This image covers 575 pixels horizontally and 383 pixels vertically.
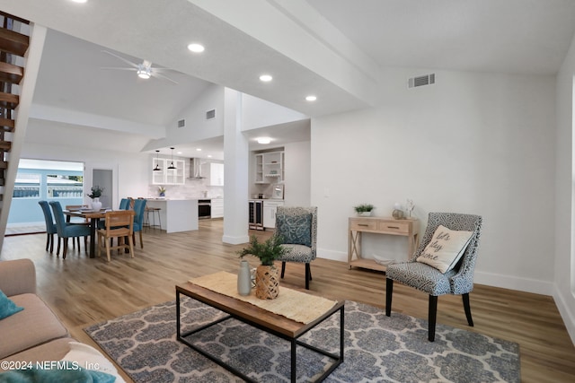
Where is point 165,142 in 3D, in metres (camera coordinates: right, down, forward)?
(-3.79, -1.54, 9.06)

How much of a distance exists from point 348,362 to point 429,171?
2963 millimetres

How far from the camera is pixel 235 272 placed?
4270 mm

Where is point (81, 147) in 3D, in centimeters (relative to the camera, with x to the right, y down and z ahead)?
(-658, -141, 930)

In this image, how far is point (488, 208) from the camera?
3.70m

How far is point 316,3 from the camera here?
2957 mm

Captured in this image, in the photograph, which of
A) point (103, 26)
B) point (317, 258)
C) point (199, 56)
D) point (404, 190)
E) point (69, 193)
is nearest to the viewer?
point (103, 26)

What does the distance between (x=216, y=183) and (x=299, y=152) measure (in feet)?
17.5

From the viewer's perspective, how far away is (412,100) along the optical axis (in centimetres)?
423

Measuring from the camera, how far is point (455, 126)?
389 cm

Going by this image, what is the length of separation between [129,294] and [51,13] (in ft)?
9.17

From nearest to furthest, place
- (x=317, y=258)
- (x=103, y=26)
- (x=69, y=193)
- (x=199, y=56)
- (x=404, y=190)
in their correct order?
(x=103, y=26) < (x=199, y=56) < (x=404, y=190) < (x=317, y=258) < (x=69, y=193)

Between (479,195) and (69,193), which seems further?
(69,193)

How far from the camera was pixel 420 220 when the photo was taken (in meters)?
4.15

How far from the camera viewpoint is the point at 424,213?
412 cm

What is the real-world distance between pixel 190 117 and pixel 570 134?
7655 mm

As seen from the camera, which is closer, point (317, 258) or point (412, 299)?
point (412, 299)

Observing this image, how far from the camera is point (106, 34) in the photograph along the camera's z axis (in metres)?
2.47

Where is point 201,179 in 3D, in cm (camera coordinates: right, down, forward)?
(-354, -48, 1201)

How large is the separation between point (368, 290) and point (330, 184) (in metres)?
2.02

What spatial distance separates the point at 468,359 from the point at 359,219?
2400 millimetres

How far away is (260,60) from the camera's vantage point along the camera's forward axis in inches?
116
